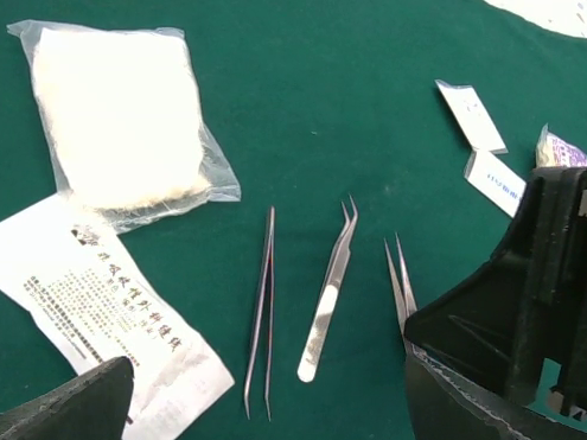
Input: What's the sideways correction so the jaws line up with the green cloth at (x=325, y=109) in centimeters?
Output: right: 3.1 centimeters
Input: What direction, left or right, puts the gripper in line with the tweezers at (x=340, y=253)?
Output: right
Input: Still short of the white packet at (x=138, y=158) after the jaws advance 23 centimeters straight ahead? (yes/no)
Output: no
